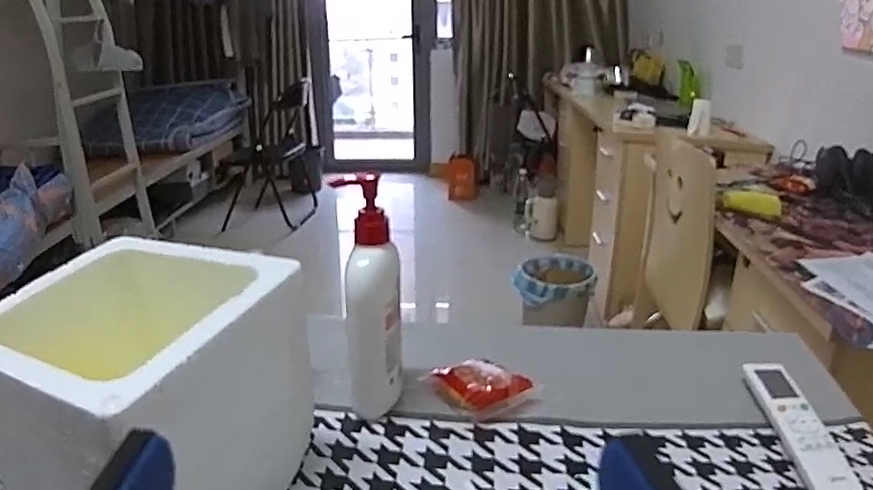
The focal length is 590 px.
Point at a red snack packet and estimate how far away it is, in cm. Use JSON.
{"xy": [477, 388], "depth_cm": 48.1}
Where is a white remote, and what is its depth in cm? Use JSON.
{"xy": [830, 479], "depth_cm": 33.8}
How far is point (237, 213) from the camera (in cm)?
339.4
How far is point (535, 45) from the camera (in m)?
3.505
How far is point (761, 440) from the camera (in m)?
0.418
